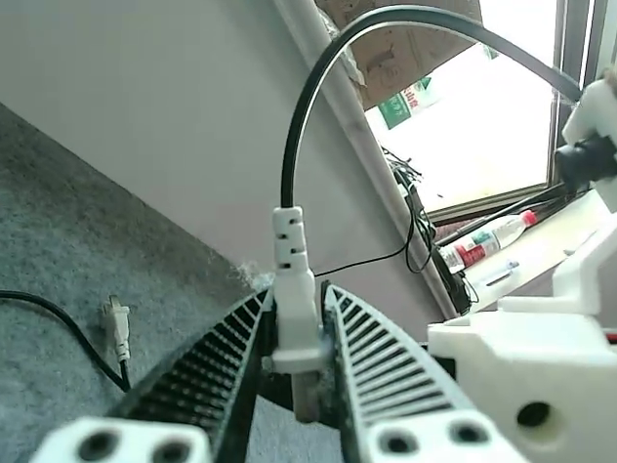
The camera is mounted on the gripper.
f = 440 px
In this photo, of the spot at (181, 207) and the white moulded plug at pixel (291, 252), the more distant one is the spot at (181, 207).
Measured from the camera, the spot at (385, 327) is 0.11 metres away.
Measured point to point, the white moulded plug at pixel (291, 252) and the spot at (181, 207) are 0.42 metres apart.
